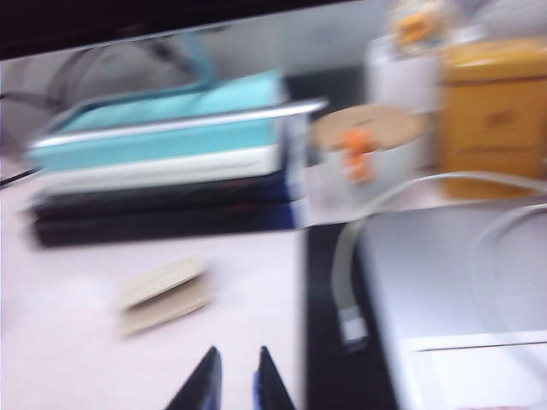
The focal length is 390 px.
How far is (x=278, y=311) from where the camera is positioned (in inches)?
11.55

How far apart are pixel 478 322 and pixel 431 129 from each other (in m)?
0.228

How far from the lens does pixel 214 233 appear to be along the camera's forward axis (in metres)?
0.386

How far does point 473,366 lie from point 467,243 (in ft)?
0.346

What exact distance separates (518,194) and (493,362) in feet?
0.667

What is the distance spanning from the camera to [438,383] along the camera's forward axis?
0.671ft

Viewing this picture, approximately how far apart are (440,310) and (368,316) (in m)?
0.047

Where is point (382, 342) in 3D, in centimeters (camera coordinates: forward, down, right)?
(25.1, 9.0, 6.7)

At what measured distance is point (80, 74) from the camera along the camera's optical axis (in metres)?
0.561

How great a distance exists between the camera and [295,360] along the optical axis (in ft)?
0.836

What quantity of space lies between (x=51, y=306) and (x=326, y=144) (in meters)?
0.277

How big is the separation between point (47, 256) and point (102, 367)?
18.2 centimetres

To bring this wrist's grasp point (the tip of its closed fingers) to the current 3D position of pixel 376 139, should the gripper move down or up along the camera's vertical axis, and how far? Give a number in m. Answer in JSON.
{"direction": "up", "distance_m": 0.092}

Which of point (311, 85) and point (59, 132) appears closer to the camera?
point (59, 132)

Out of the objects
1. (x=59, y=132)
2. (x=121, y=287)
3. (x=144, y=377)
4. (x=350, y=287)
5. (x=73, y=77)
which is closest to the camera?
(x=144, y=377)

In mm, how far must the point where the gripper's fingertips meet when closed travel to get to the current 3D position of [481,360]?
172

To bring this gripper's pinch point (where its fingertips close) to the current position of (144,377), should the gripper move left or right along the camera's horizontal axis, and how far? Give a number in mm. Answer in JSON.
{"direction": "left", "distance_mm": 80}

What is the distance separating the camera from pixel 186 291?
0.325 meters

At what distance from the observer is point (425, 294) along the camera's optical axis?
256mm

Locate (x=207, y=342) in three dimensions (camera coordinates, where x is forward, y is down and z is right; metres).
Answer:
(0.278, 0.099, -0.051)

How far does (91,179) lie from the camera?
1.326 ft

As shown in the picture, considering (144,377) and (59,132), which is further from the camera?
(59,132)

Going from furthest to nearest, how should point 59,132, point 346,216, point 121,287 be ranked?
point 59,132 > point 346,216 > point 121,287

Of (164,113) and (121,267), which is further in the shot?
(164,113)

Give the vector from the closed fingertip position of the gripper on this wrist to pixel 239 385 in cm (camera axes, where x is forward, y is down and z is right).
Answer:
(15.0, 7.7, -1.5)

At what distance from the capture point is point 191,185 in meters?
0.386

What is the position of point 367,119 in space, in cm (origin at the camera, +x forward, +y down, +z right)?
(37.9, -8.2, 8.6)
